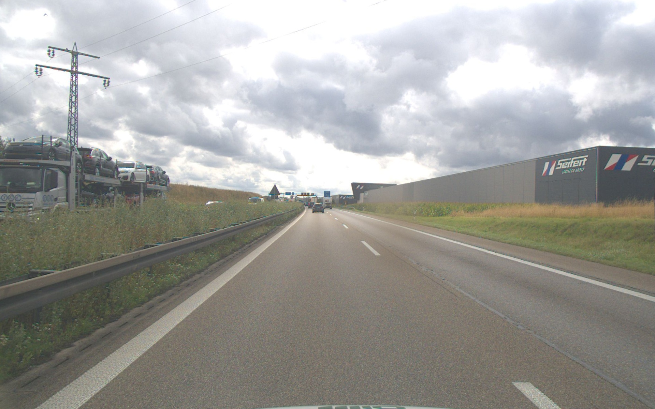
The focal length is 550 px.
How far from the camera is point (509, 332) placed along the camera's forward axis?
21.6 ft

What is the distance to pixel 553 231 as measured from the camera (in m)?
25.9

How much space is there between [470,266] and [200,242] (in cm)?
666

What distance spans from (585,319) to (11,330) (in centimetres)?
702

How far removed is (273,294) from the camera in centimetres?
921

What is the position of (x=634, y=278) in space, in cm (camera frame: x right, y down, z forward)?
(658, 160, 1201)

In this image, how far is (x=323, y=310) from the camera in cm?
793

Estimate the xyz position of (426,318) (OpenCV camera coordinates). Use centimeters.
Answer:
(129, 153, 754)

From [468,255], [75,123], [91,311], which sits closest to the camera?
[91,311]

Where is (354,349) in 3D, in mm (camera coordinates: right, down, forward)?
(231, 1503, 5843)

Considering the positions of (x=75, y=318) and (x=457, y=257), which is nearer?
(x=75, y=318)

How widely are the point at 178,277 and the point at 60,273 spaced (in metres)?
4.11

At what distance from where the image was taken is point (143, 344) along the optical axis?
6.00m

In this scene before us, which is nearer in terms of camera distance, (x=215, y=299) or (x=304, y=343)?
(x=304, y=343)

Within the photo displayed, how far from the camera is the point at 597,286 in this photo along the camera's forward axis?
10.7 m

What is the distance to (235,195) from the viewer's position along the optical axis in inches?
1182

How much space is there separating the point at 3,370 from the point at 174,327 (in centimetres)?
223

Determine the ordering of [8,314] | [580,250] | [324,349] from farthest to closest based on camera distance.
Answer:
[580,250] → [324,349] → [8,314]

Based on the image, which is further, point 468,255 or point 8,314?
point 468,255

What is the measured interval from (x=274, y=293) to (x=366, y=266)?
4593 mm

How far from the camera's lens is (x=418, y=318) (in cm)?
749

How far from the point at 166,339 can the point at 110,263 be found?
1516 mm

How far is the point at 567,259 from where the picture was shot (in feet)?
53.0
